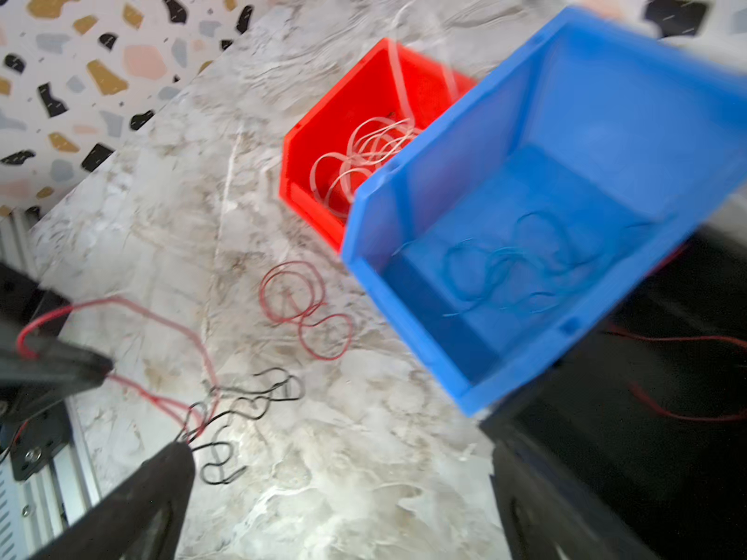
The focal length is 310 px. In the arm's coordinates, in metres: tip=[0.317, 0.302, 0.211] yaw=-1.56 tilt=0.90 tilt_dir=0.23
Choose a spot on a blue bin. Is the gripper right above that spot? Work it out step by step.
Blue bin: at (516, 220)
Spot straight below the gripper: (405, 436)
Error right in the image ≈ 0.118 m
Error up in the image ≈ 0.177 m
Image right, in the arm's axes = (cos(yaw), sin(yaw)) = (cos(-1.56), sin(-1.56)) = (0.011, -1.000)
Image up, in the arm's axes = (-sin(yaw), cos(yaw)) = (1.000, 0.011)
Move = error right * image right + error up * image up = 0.118 * (0.011, -1.000) + 0.177 * (1.000, 0.011) = (0.178, -0.116) m
Goal = tip + move = (0.317, 0.302) + (0.178, -0.116) = (0.495, 0.186) m
Length of the move = sqrt(0.178^2 + (-0.116)^2) = 0.212 m
Lined up (within 0.02 m)? 0.212 >= 0.02, so no
